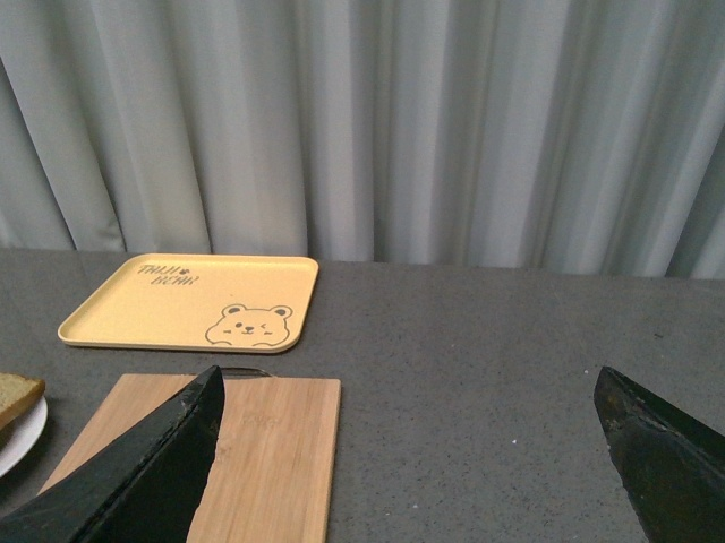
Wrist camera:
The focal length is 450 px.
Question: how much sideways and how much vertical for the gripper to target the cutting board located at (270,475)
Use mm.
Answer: 86 to the left and 264 down

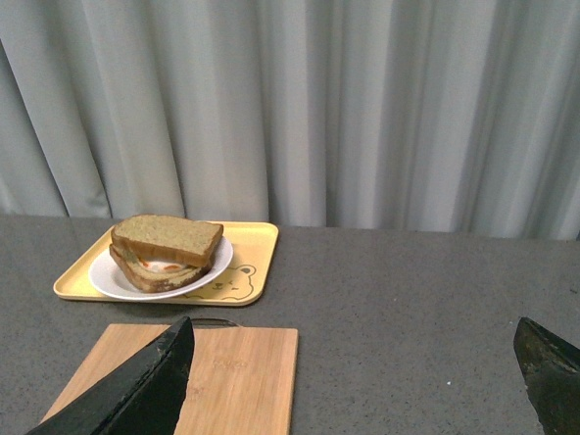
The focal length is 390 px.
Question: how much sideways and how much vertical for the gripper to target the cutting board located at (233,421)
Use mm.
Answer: 84 to the left and 263 down

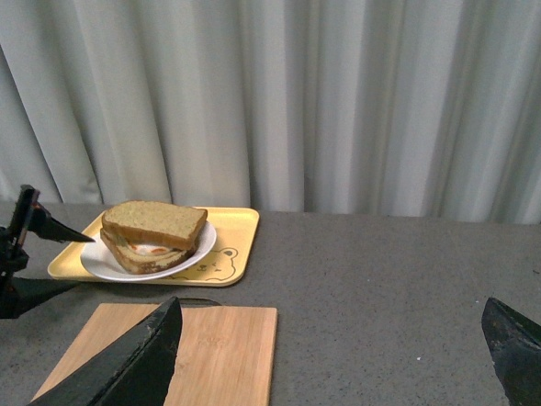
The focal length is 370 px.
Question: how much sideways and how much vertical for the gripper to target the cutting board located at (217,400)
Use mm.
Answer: 85 to the left and 261 down

